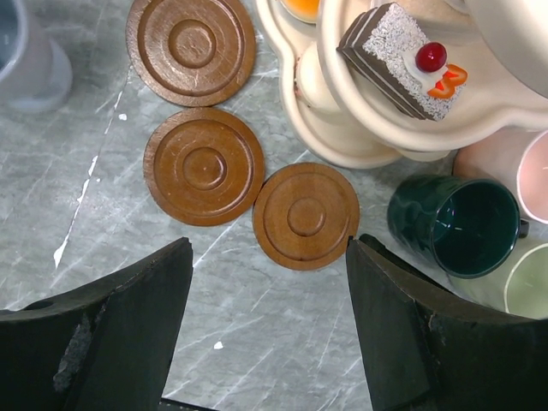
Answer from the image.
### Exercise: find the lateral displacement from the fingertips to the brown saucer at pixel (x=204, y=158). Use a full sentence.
The sideways correction needed to align the end effector with the brown saucer at pixel (x=204, y=158) is 6.6 cm to the left.

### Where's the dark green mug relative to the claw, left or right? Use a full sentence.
Horizontally, the dark green mug is offset from the gripper to the right.

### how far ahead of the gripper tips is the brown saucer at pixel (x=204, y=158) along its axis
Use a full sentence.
The forward offset of the brown saucer at pixel (x=204, y=158) from the gripper's fingertips along the gripper's axis is 15.0 cm.

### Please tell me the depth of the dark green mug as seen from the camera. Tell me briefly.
The dark green mug sits 35.9 cm from the camera.

